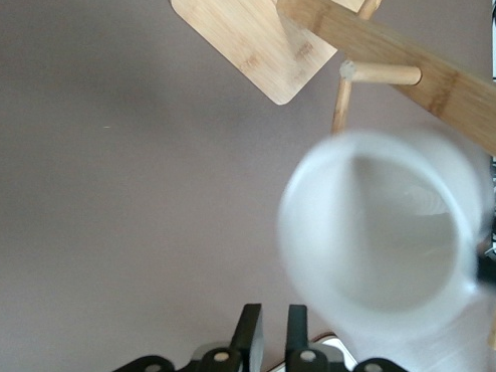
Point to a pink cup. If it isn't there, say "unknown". unknown
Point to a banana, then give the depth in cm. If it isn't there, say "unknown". unknown
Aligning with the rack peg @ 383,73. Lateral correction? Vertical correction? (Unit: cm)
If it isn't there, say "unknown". right: 5.2 cm / up: 11.9 cm
